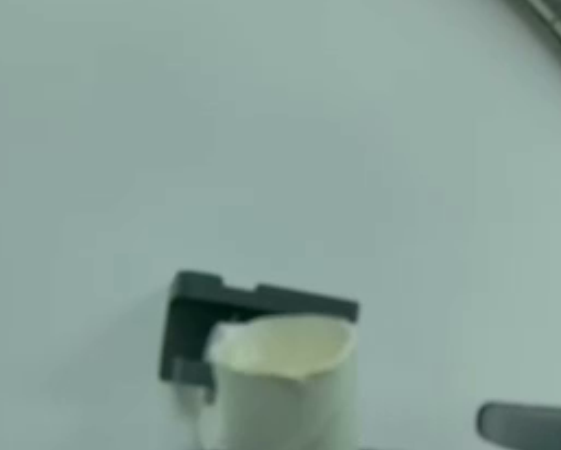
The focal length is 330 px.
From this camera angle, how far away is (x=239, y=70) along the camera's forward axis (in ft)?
1.437

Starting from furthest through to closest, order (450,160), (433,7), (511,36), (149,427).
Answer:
(511,36) > (433,7) > (450,160) > (149,427)

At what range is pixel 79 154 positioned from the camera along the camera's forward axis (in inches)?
12.77

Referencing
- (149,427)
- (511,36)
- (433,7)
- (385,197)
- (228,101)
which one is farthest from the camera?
(511,36)

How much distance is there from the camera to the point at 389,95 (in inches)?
21.88

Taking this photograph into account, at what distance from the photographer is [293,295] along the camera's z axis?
0.871 feet

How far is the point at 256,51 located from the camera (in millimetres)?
461

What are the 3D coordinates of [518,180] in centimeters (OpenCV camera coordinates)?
(56.1, -12.7, 69.1)

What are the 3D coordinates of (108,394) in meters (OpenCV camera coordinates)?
(-0.166, 0.154, 0.264)

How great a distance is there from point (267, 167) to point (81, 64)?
25.7 cm

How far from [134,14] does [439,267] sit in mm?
573

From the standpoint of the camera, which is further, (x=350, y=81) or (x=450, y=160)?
(x=450, y=160)

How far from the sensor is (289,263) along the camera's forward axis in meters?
0.382

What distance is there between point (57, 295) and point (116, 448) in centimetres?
15.8

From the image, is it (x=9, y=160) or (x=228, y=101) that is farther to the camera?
(x=228, y=101)

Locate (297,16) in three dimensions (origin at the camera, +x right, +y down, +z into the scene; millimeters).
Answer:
(27, -350, 523)

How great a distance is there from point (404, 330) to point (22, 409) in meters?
0.461

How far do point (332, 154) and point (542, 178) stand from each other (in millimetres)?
709

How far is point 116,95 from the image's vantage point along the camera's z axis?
0.360 meters

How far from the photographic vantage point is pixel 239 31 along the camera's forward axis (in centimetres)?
46.1

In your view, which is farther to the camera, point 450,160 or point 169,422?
point 450,160

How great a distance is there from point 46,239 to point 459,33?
1.001 metres

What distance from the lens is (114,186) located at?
32.9 cm
